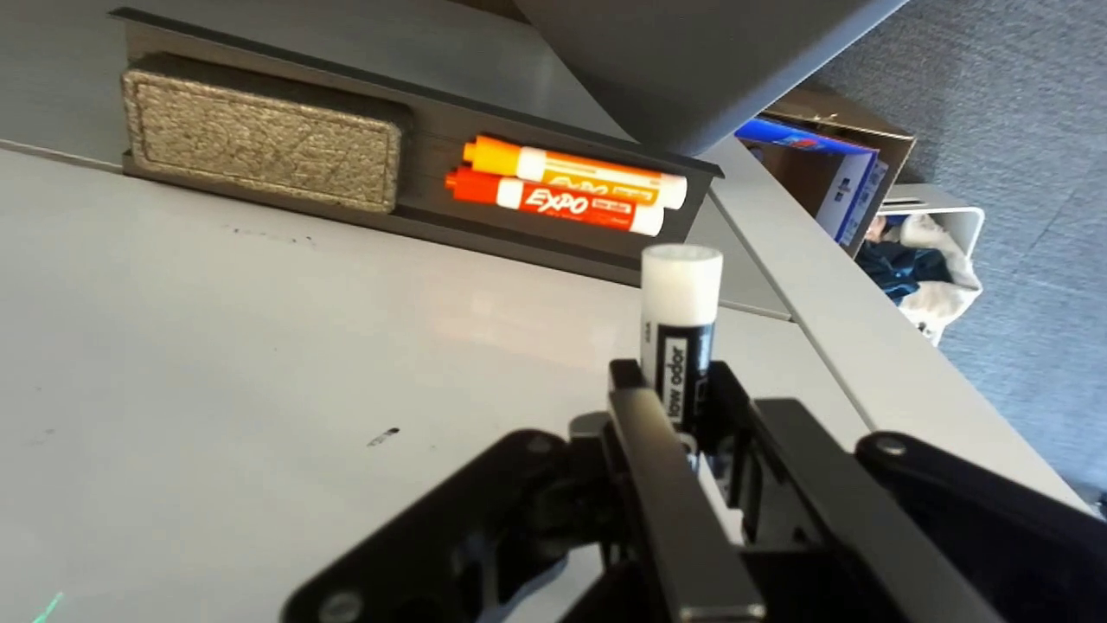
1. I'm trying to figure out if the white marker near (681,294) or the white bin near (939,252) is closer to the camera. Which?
The white marker is nearer.
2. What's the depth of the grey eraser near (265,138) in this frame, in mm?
I'd estimate 307 millimetres.
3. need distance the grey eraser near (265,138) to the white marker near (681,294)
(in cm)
Looks like 25 centimetres.
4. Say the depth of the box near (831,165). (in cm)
It's roughly 112 centimetres from the lens.
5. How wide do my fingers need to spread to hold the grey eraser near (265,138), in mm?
Looks like 56 millimetres.
